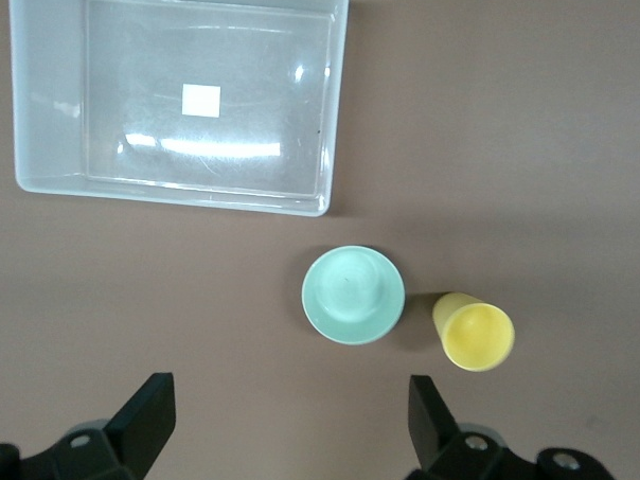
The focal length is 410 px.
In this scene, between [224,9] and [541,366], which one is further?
[541,366]

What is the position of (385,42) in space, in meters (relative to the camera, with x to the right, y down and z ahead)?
(0.076, -0.231, 0.483)

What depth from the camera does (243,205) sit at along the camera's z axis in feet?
1.381

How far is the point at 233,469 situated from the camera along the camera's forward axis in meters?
0.564

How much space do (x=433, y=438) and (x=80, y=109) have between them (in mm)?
542

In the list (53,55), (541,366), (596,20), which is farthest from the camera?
(541,366)

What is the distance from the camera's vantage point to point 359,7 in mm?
478

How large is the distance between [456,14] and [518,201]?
0.767 ft

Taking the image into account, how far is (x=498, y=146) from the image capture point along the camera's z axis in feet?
1.633

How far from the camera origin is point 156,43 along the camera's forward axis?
19.17 inches

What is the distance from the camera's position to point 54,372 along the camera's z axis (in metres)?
0.547

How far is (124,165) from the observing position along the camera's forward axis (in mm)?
508

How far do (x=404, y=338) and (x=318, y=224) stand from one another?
18.7cm

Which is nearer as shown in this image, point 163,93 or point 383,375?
point 163,93

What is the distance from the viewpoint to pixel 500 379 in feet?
1.773

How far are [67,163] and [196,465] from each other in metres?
0.433

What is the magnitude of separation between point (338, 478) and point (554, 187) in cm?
47.9

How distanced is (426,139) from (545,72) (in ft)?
0.516

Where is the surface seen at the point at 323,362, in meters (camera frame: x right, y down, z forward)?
(0.005, 0.162, 0.540)

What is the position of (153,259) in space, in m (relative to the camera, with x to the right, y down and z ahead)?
(-0.214, 0.024, 0.523)

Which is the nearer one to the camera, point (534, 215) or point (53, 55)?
point (53, 55)

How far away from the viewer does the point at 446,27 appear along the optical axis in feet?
1.573

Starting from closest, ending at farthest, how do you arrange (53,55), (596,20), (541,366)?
(53,55)
(596,20)
(541,366)
